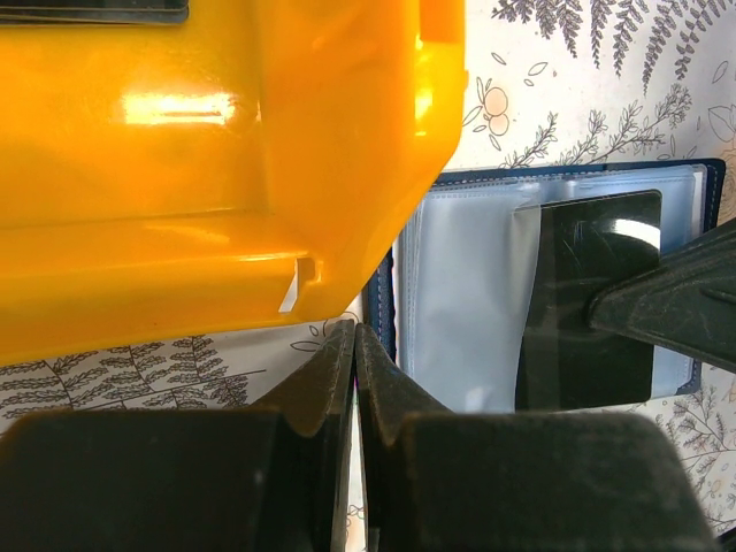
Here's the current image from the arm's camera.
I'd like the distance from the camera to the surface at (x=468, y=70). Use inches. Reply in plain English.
The surface at (x=468, y=70) has a depth from the camera of 5.9 in.
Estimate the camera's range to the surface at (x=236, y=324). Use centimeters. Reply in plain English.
The surface at (x=236, y=324) sits 10.1 cm from the camera.
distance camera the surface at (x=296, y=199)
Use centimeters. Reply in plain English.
The distance between the lens and the surface at (x=296, y=199) is 10.9 cm.
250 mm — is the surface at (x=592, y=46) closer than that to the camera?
Yes
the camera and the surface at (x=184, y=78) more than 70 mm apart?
Yes
